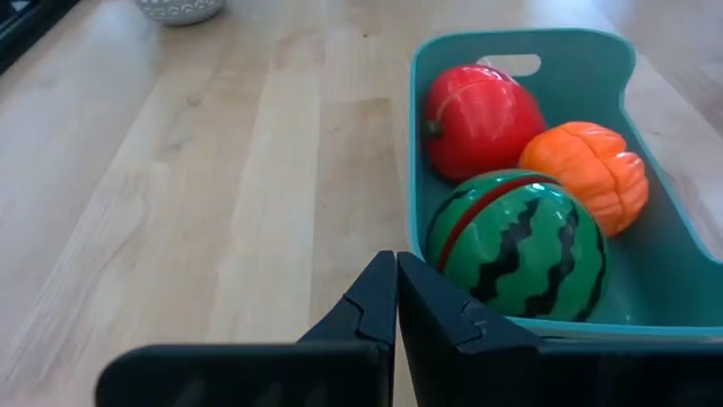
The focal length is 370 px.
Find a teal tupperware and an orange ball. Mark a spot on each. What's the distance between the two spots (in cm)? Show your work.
Teal tupperware: pixel (661, 304), depth ≈ 13.8 cm
Orange ball: pixel (578, 153), depth ≈ 14.5 cm
Difference in the image plane ≈ 6.5 cm
Depth difference = 14.5 - 13.8 = 0.7 cm
Straight-line distance = √(difference in the image plane² + depth difference²) = √(6.5² + 0.7²) = 6.5 cm
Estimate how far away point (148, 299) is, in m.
0.18
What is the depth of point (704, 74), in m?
0.24
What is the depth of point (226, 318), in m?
0.17
